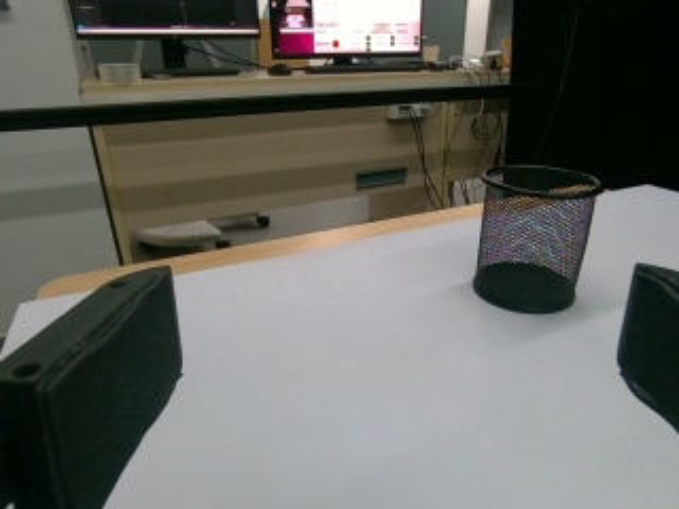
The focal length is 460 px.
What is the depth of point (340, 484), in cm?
21.7
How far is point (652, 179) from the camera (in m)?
1.420
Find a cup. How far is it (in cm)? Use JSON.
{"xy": [540, 196], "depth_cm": 32.0}
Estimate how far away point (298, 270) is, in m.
0.437
